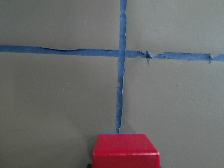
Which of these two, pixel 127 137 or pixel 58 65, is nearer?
pixel 127 137

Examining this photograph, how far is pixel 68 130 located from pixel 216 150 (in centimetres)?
20.8

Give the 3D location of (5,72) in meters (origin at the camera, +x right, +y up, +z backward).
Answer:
(-0.151, 0.017, -0.229)

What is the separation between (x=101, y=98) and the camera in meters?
0.23

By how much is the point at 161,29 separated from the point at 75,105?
163 millimetres

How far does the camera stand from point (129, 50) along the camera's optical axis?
0.760 ft

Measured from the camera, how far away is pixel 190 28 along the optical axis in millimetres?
234

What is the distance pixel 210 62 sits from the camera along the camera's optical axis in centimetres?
23.1

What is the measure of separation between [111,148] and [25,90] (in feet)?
0.49

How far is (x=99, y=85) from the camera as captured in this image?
0.751ft

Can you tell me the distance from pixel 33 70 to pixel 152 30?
0.18 meters

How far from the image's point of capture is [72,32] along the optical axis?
0.763 feet

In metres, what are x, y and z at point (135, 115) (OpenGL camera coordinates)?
(0.033, -0.042, -0.227)

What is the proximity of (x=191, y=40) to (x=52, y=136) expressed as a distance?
238mm

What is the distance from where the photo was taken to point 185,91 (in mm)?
229

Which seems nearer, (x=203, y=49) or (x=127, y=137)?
(x=127, y=137)

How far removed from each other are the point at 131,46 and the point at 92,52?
56 millimetres

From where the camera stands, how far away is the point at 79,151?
0.734 feet

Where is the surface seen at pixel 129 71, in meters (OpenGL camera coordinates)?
(0.025, 0.020, -0.230)

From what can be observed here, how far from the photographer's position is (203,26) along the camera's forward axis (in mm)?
234
